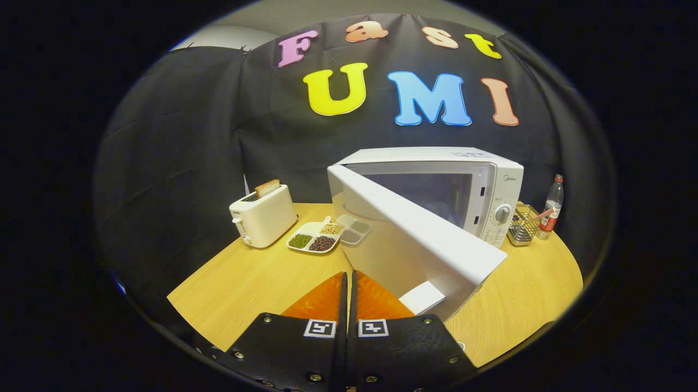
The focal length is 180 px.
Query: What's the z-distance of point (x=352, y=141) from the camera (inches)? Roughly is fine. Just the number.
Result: 29
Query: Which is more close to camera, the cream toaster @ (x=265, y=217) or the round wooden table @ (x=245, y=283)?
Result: round wooden table
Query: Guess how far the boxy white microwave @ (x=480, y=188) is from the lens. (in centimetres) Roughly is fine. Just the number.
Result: 29
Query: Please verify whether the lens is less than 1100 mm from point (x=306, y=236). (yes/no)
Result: yes
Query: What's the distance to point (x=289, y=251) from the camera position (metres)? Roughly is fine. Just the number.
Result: 0.46
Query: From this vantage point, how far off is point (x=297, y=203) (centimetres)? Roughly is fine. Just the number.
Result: 85
